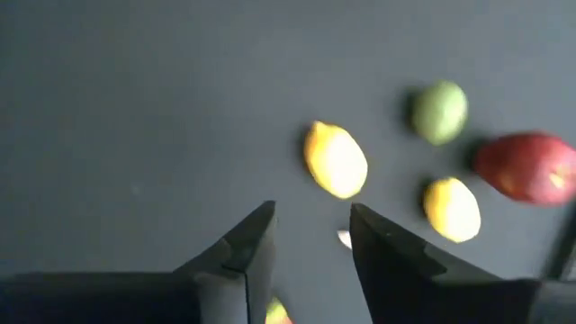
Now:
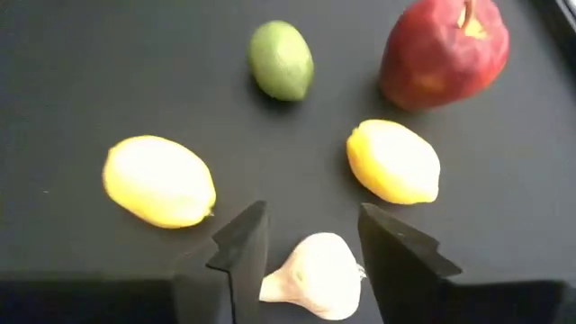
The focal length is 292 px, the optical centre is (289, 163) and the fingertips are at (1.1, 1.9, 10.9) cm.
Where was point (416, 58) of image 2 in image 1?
[513, 167]
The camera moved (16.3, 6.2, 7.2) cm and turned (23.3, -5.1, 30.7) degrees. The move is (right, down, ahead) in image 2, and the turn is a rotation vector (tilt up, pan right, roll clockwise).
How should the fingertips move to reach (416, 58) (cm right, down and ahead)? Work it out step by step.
Same point in image 1: (513, 167)
Lens distortion: small
Without the rotation = (513, 167) rotated by (-23.3, 5.1, -30.7) degrees = (557, 154)
Disparity in x = 557 - 416 = 141 px
Pixels from centre = 557 - 289 = 268 px
Depth = (focal length * move right - pixels from centre * move ahead) / disparity = (292 * 16.3 - 268 * 7.2) / 141 = (4759.6 - 1929.6) / 141 = 2830 / 141 = 20.1 cm
Right of the camera = (x - centre x) * depth / focal length = (416 - 289) * 20.1 / 292 = 8.7 cm
Down from the camera = (y - centre y) * depth / focal length = (58 - 163) * 20.1 / 292 = -7.2 cm
From the fingertips = (right, down, depth) - fingertips = (8.7, -7.2, 20.1) - (1.1, 1.9, 10.9) = (7.6, -9.1, 9.2) cm
Is that point where the fingertips would close? no
